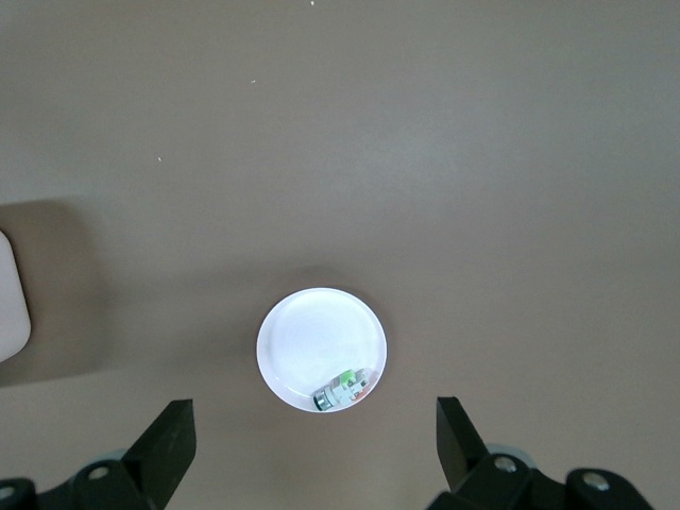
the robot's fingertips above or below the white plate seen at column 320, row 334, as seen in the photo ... below
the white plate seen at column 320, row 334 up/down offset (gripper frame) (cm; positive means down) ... 10.1
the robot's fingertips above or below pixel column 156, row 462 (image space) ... above
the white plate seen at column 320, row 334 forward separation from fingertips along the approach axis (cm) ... 42.0
